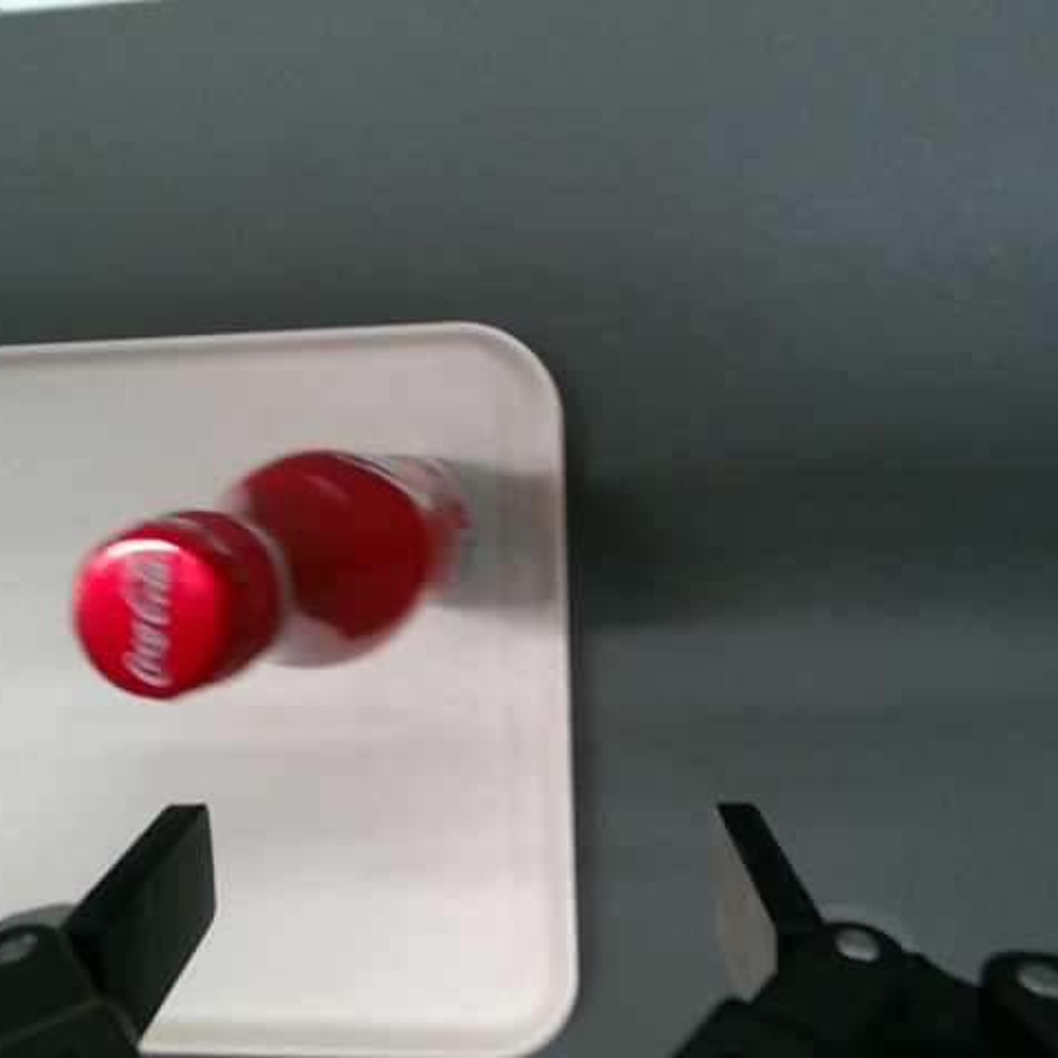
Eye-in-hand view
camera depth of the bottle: 166 millimetres
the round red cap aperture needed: 32 millimetres
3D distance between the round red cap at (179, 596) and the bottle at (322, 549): 43 millimetres
